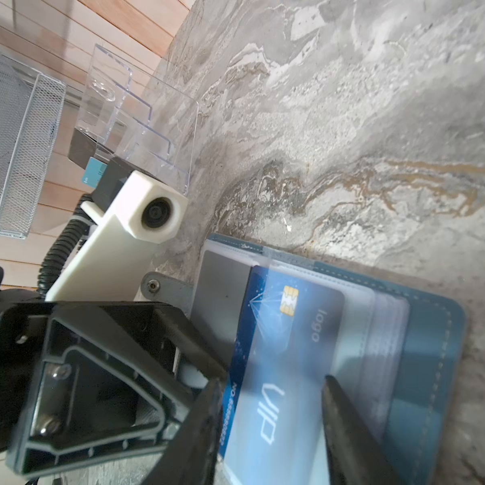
Prompt: If the right half of the photo were blacked out, could you still see the part of the card holder seen at (430,357)? Format: JSON
Response: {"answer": "no"}

Prompt: Moving the card holder seen at (430,357) which way, right or left, would make it more off-centre in the picture? Format: JSON
Response: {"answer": "right"}

